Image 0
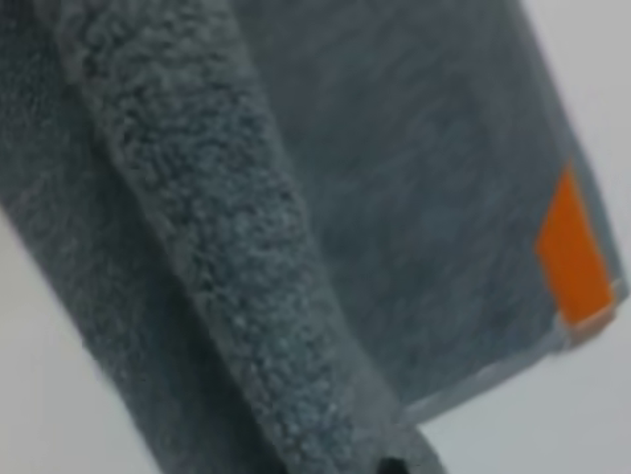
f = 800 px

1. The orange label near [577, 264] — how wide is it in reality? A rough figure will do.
2 cm
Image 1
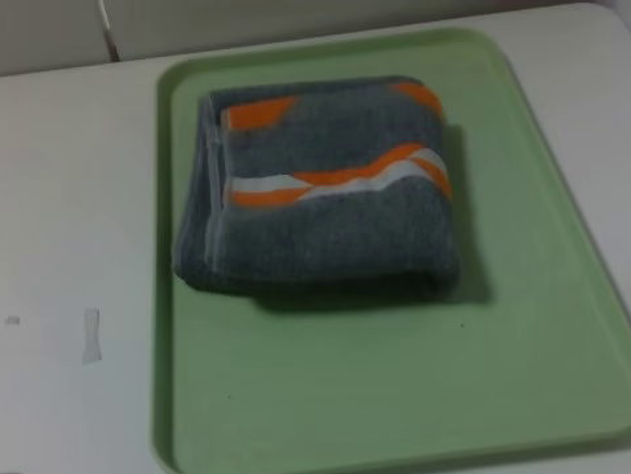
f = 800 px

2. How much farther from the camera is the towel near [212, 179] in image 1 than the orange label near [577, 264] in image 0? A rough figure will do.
24 cm
